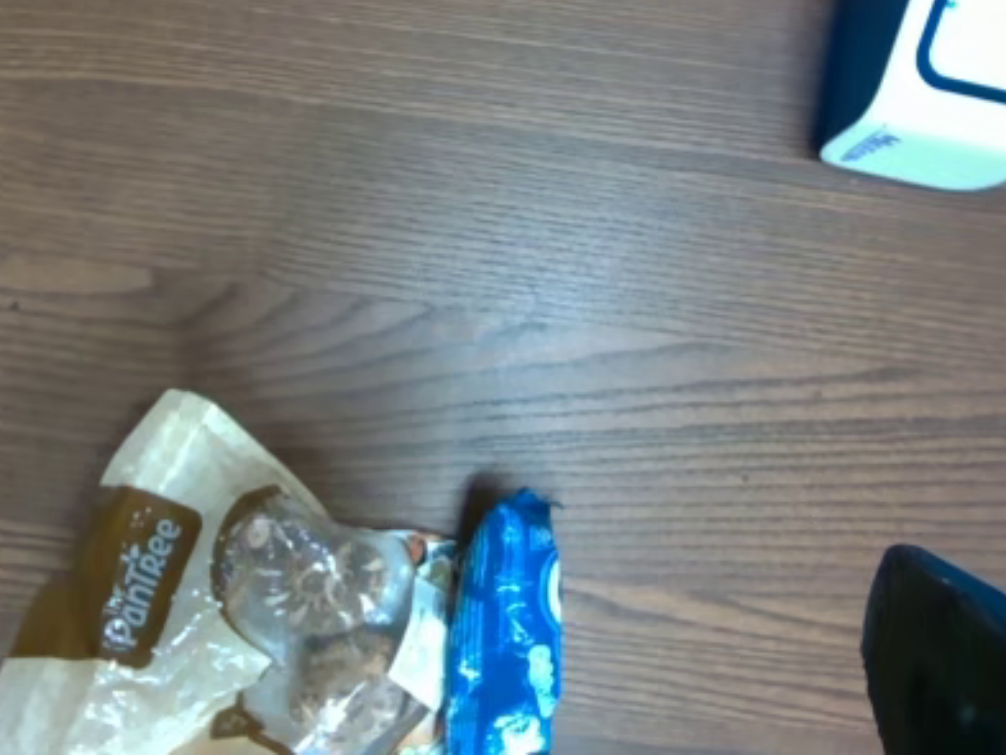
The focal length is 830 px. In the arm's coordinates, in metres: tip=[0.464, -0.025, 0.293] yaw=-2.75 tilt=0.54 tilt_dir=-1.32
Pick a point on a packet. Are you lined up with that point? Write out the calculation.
Packet: pixel (234, 635)
Spot straight below the gripper: (360, 416)
Gap right in the picture ≈ -0.052 m
Gap up in the picture ≈ -0.090 m
Picture right, in the arm's axes = (cos(yaw), sin(yaw)) = (cos(-2.75), sin(-2.75)) = (-0.924, -0.382)
Picture up, in the arm's axes = (-sin(yaw), cos(yaw)) = (0.382, -0.924)
Move = gap right × picture right + gap up × picture up = -0.052 × (-0.924, -0.382) + (-0.090) × (0.382, -0.924) = (0.014, 0.103) m
New position = tip + move = (0.464, -0.025) + (0.014, 0.103) = (0.478, 0.078) m
Length of the move = √(0.014² + 0.103²) = 0.104 m
Lined up (within 0.02 m)? 0.104 ≥ 0.02, so no
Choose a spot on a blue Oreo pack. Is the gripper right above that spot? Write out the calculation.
Blue Oreo pack: pixel (505, 623)
Spot straight below the gripper: (360, 416)
Gap right in the picture ≈ 0.061 m
Gap up in the picture ≈ -0.083 m
Picture right, in the arm's axes = (cos(yaw), sin(yaw)) = (cos(-2.75), sin(-2.75)) = (-0.924, -0.382)
Picture up, in the arm's axes = (-sin(yaw), cos(yaw)) = (0.382, -0.924)
Move = gap right × picture right + gap up × picture up = 0.061 × (-0.924, -0.382) + (-0.083) × (0.382, -0.924) = (-0.088, 0.053) m
New position = tip + move = (0.464, -0.025) + (-0.088, 0.053) = (0.376, 0.028) m
Length of the move = √((-0.088)² + 0.053²) = 0.103 m
Lined up (within 0.02 m)? 0.103 ≥ 0.02, so no
